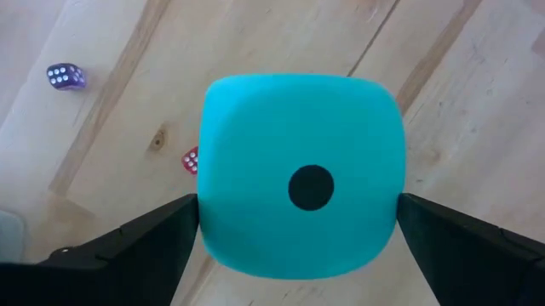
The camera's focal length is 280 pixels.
Operator: which way should the tiny purple die at (65, 73) move sideways to be horizontally centered in the image? choose one please.
A. left
B. right
Robot: B
Operator: Regarding the picture, is the teal die at (301, 175) down or up from the tiny purple die at (65, 73)?
A. down
B. up
Robot: A
Operator: is the teal die at (301, 175) closer to the camera than the tiny purple die at (65, 73) or farther? choose one please
A. closer
B. farther
Robot: A
